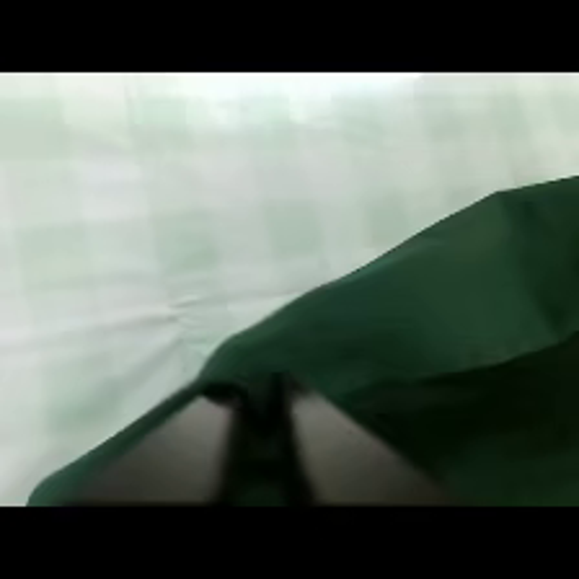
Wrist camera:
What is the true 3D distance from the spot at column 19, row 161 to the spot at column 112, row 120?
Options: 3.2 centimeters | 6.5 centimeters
6.5 centimeters
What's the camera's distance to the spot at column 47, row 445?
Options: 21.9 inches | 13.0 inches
13.0 inches
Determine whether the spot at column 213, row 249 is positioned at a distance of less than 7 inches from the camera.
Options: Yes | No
No
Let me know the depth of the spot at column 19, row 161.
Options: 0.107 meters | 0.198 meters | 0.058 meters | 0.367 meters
0.367 meters
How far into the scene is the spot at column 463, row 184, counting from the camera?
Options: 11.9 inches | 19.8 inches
19.8 inches
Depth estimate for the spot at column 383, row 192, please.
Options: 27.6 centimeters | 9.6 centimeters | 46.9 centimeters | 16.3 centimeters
46.9 centimeters
